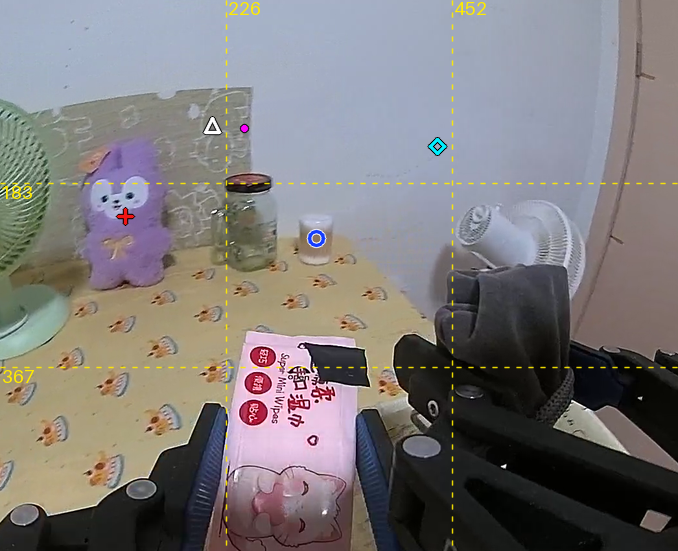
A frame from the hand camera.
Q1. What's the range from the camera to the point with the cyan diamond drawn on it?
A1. ~31.0 inches

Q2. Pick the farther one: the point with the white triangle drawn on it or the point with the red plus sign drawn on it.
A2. the point with the white triangle drawn on it

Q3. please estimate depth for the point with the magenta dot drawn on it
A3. ~24.4 inches

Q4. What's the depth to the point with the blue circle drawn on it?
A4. ~24.8 inches

